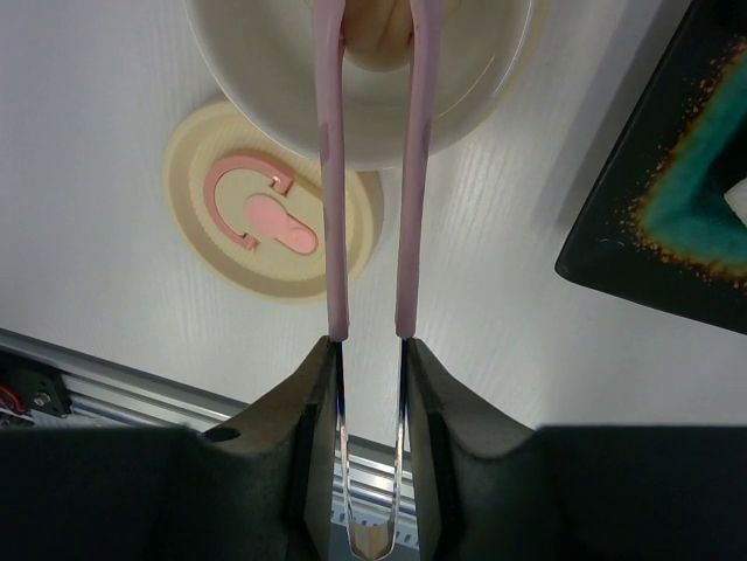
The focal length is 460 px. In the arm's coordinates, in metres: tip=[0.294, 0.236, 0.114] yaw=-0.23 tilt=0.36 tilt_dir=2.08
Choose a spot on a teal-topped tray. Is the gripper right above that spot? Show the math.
Teal-topped tray: pixel (653, 200)
Going straight down, the gripper lands at: (424, 210)
Error right in the image ≈ 0.096 m
Error up in the image ≈ 0.023 m
Image right, in the arm's axes = (cos(yaw), sin(yaw)) = (cos(-0.23), sin(-0.23)) = (0.974, -0.228)
Image up, in the arm's axes = (-sin(yaw), cos(yaw)) = (0.228, 0.974)
Move = error right · image right + error up · image up = 0.096 · (0.974, -0.228) + 0.023 · (0.228, 0.974) = (0.099, 0.001) m
Goal = tip + move = (0.294, 0.236) + (0.099, 0.001) = (0.393, 0.237) m
Distance to move = √(0.099² + 0.001²) = 0.099 m
Lined up (within 0.02 m)? 0.099 ≥ 0.02, so no
